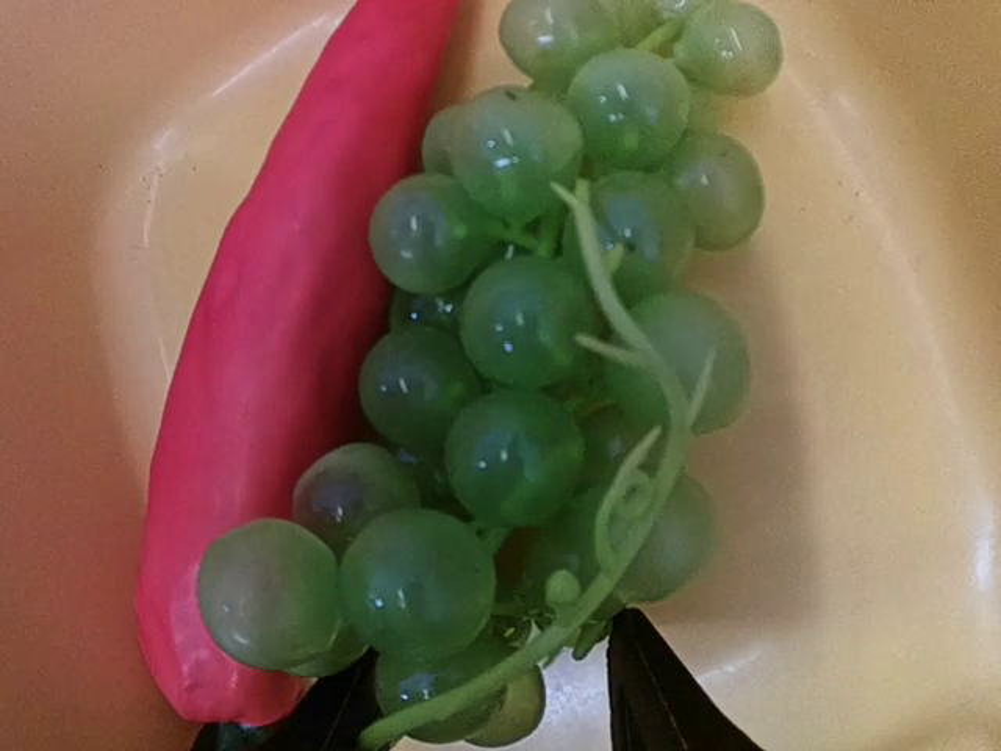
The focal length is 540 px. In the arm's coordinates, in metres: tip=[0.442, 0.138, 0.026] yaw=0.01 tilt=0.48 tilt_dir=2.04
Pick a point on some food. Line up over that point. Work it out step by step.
Food: at (540, 387)
Spot straight below the gripper: (493, 645)
Gap right in the picture ≈ 0.011 m
Gap up in the picture ≈ 0.050 m
Picture right, in the arm's axes = (cos(yaw), sin(yaw)) = (cos(0.01), sin(0.01)) = (1.000, 0.010)
Picture up, in the arm's axes = (-sin(yaw), cos(yaw)) = (-0.010, 1.000)
Move = gap right × picture right + gap up × picture up = 0.011 × (1.000, 0.010) + 0.050 × (-0.010, 1.000) = (0.010, 0.050) m
Target = tip + move = (0.442, 0.138) + (0.010, 0.050) = (0.452, 0.188) m
Distance to move = √(0.010² + 0.050²) = 0.051 m
Lined up already (within 0.02 m)? 0.051 ≥ 0.02, so no
